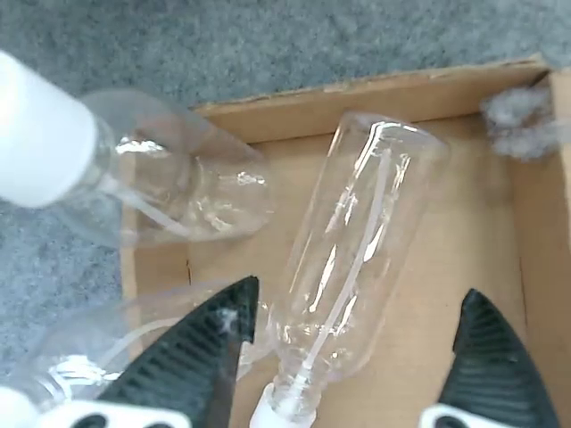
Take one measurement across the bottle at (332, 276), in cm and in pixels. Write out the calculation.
True size ≈ 4.5 cm
Opposite edges: (289, 260), (389, 298)
Size in the image = sqrt((389 - 289)^2 + (298 - 260)^2) = 107 px
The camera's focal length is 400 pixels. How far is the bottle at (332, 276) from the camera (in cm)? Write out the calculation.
Distance from the camera = focal length * true size / size in the image = 400 * 4.5 / 107 = 16.8 cm
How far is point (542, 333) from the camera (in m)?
0.14
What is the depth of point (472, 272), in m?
0.16
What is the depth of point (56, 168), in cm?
6.8
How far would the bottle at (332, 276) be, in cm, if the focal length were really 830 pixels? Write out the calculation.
Distance from the camera = focal length * true size / size in the image = 830 * 4.5 / 107 = 34.9 cm
